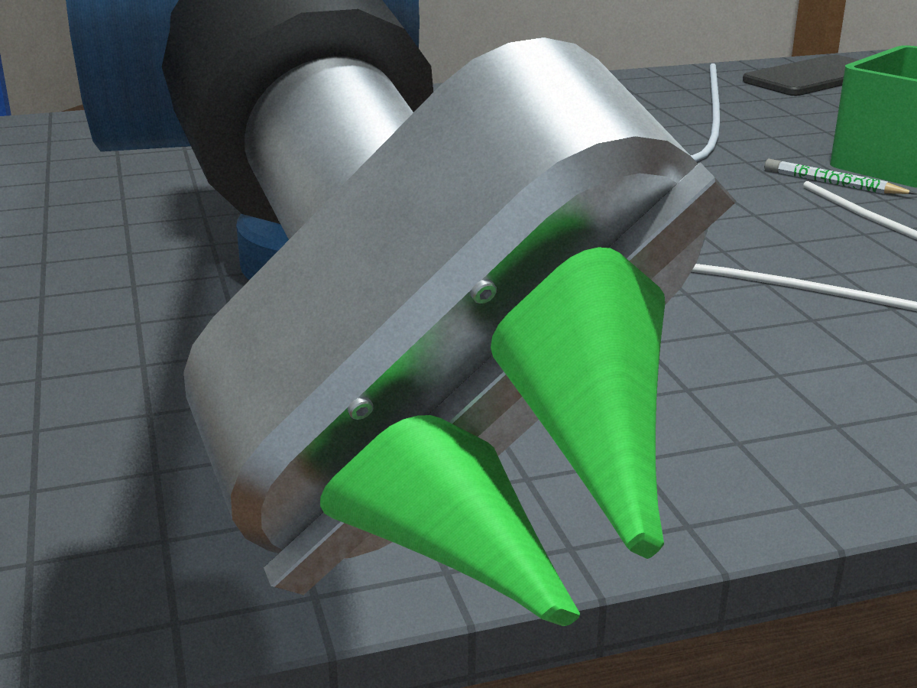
[request] Looking at this photo, what's the depth of the spot at pixel (365, 300)?
[reply] 22.7 centimeters
[request] What is the depth value of the pencil at (834, 177)?
[reply] 86.0 centimeters
[request] Where along the depth axis is the spot at pixel (439, 74), counting from the camera?
[reply] 416.7 centimeters
[request] Pick the nearer of the phone at (801, 76) and the spot at pixel (276, 234).
[reply] The spot at pixel (276, 234)
[request] Distance from the phone at (801, 76) to the pencil at (834, 177)?
[reply] 29.5 centimeters
